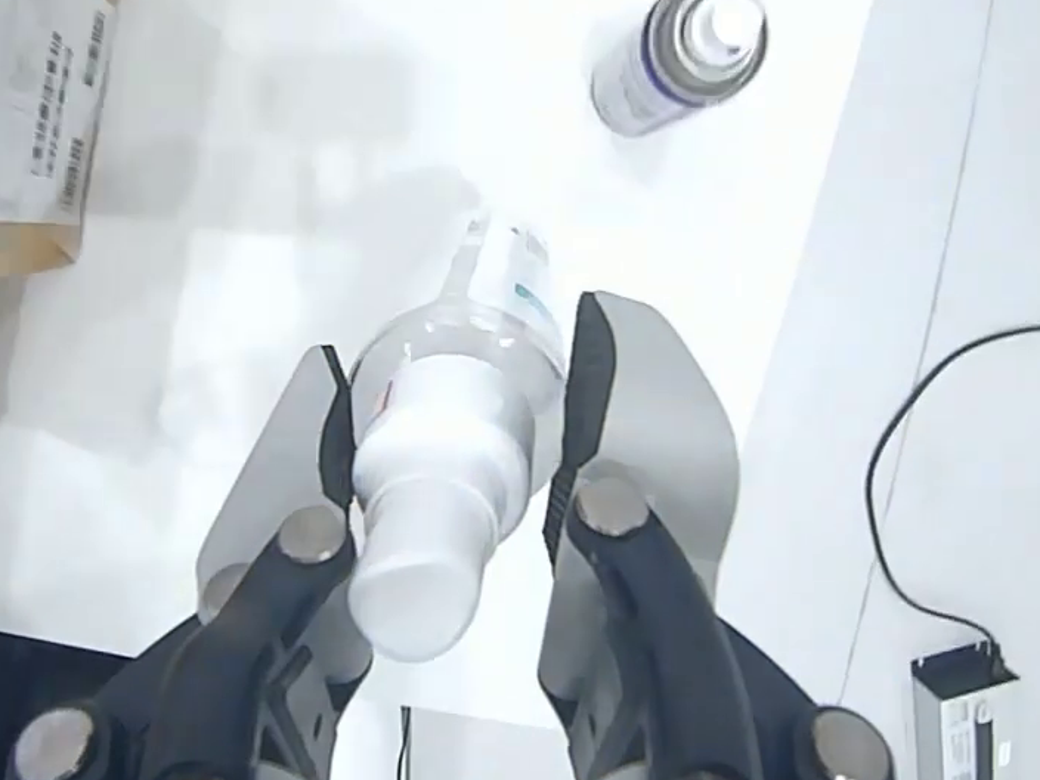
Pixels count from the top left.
The white cap at x=429, y=529 is approximately 1.5 cm in width.
The straight-line distance between the white cap at x=429, y=529 and the small spray can at x=699, y=46 is 21.3 cm.
The depth of the white cap at x=429, y=529 is 8.6 cm.
